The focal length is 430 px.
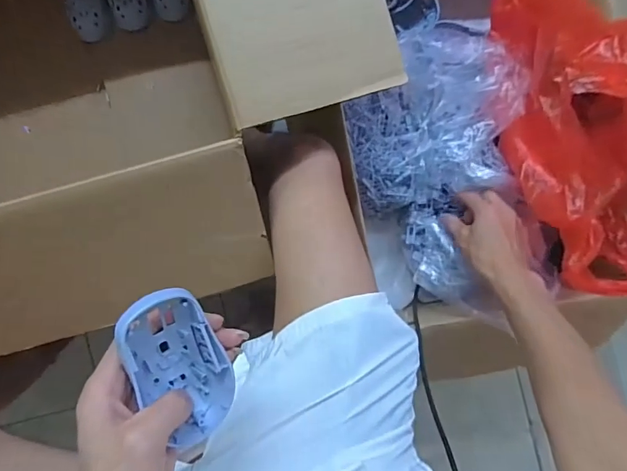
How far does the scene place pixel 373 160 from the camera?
0.648 m

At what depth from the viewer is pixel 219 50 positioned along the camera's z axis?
381 millimetres

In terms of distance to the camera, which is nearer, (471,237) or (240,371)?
(240,371)

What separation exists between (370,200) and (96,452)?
0.484 m

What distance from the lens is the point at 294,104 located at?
39.7 centimetres

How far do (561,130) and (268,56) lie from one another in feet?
1.142

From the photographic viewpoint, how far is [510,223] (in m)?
0.551

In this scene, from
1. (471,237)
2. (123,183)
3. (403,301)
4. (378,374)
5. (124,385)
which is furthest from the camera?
(403,301)

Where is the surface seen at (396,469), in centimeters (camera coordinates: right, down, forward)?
(6.9, 20.1, 40.5)

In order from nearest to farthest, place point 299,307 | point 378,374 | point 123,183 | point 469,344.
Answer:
point 123,183
point 378,374
point 299,307
point 469,344

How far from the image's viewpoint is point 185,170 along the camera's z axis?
1.344ft

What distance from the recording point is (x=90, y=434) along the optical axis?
0.825ft

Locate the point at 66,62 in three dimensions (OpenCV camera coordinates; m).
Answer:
(-0.606, -0.423, 0.968)

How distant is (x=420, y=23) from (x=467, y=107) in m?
0.145

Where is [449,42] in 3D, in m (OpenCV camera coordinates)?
(0.196, -0.284, 0.644)

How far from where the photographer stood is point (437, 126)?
65.8cm

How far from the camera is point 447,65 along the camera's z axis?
638 millimetres

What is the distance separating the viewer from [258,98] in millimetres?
389

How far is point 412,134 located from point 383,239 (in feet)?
0.554

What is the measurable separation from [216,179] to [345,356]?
21.3 centimetres

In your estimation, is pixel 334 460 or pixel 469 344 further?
pixel 469 344

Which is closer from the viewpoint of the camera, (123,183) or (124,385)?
(124,385)

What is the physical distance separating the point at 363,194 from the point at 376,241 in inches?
3.75
